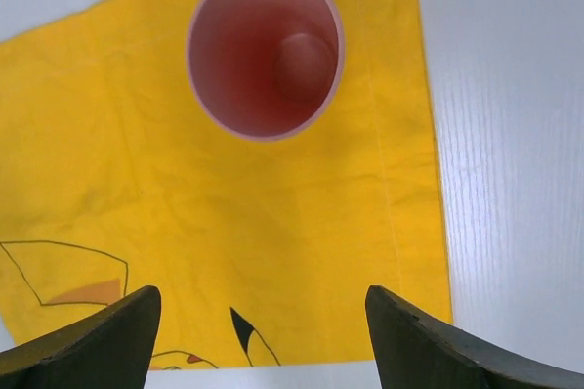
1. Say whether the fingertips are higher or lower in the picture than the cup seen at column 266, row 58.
Lower
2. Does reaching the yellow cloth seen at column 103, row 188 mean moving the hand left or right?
Left
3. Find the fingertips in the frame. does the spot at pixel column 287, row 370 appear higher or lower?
Lower
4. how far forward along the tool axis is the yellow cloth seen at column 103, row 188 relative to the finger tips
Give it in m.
0.215 m
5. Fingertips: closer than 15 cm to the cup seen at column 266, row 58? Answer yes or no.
No
